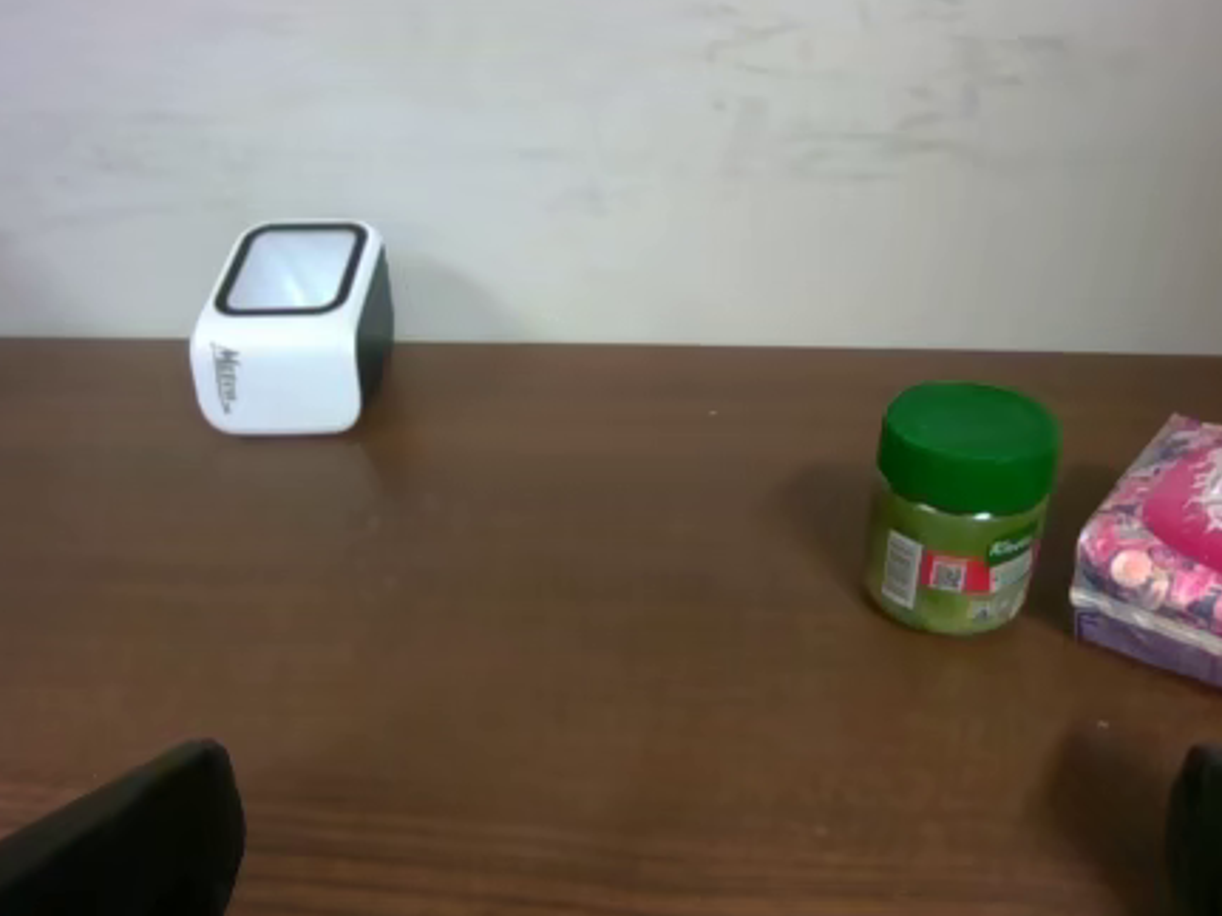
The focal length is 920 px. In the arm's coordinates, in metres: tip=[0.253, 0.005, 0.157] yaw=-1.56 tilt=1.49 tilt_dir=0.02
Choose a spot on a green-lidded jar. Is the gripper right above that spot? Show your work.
Green-lidded jar: pixel (968, 449)
Spot straight below the gripper: below the picture
Error right in the picture ≈ 0.096 m
Error up in the picture ≈ 0.224 m
Picture right, in the arm's axes = (cos(yaw), sin(yaw)) = (cos(-1.56), sin(-1.56)) = (0.011, -1.000)
Picture up, in the arm's axes = (-sin(yaw), cos(yaw)) = (1.000, 0.011)
Move = error right × picture right + error up × picture up = 0.096 × (0.011, -1.000) + 0.224 × (1.000, 0.011) = (0.225, -0.094) m
New position = tip + move = (0.253, 0.005) + (0.225, -0.094) = (0.478, -0.089) m
Distance to move = √(0.225² + (-0.094)²) = 0.244 m
Lined up (within 0.02 m)? 0.244 ≥ 0.02, so no
